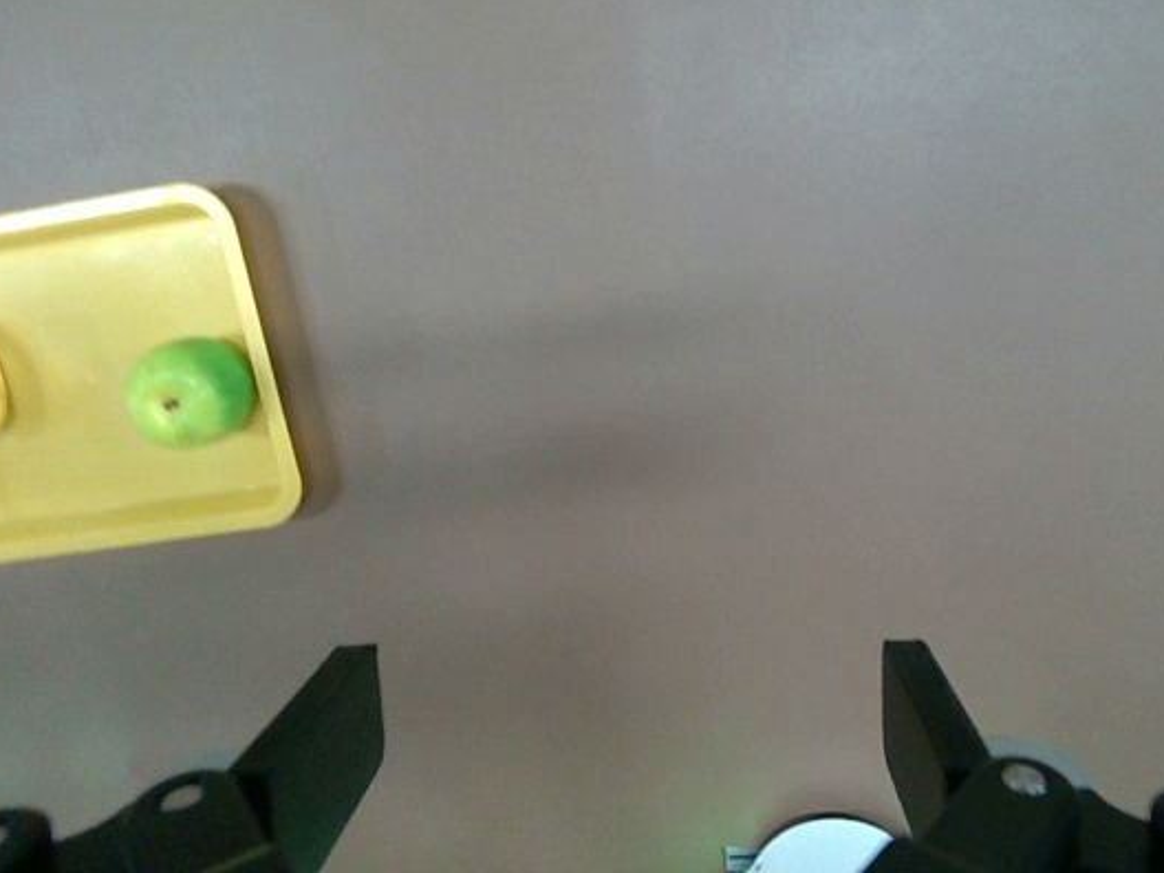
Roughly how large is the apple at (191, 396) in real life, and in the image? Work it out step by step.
Real size ≈ 7.8 cm
Endpoints: (191, 338), (191, 446)
Apparent size = 446 - 338 = 108 px
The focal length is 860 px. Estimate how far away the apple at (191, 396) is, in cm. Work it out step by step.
Distance from the camera = focal length * real size / apparent size = 860 * 7.8 / 108 = 62.1 cm
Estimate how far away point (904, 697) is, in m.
0.133
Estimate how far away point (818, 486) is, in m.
0.647
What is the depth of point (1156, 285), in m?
0.596
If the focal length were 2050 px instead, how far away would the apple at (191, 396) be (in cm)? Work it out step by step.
Distance from the camera = focal length * real size / apparent size = 2050 * 7.8 / 108 = 148.1 cm
